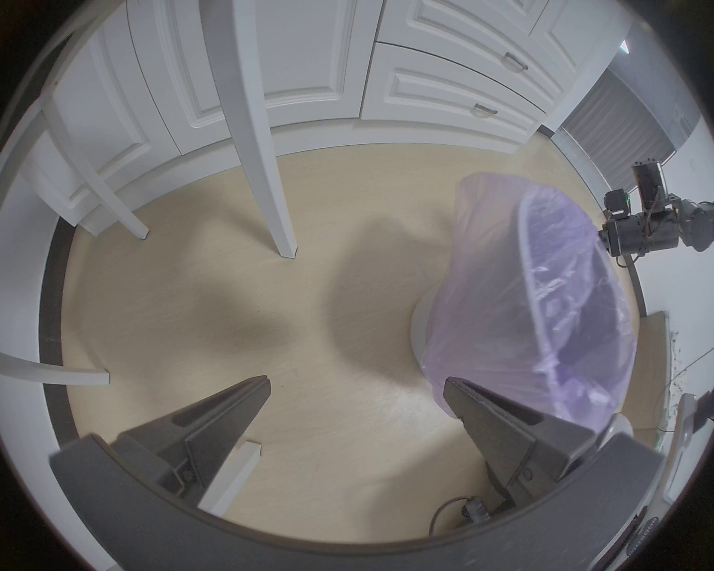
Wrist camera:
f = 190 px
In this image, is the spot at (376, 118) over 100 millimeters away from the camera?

yes

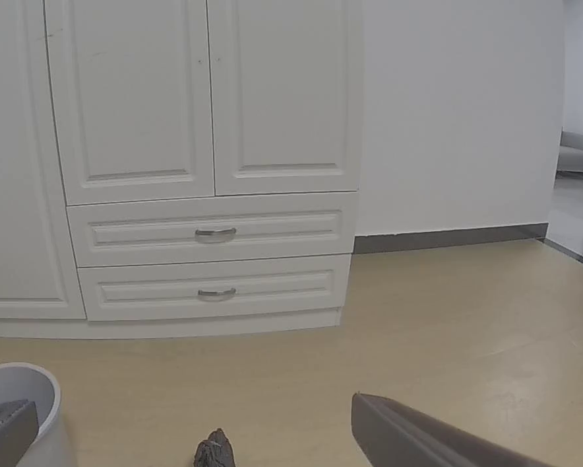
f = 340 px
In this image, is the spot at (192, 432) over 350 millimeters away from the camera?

yes

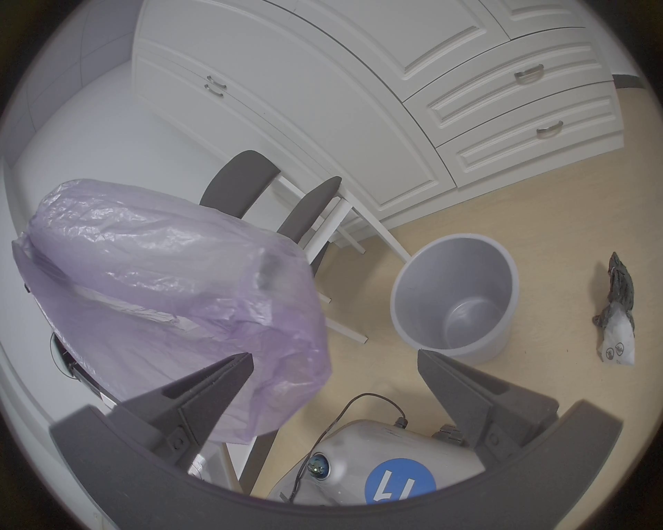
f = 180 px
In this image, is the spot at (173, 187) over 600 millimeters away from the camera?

yes

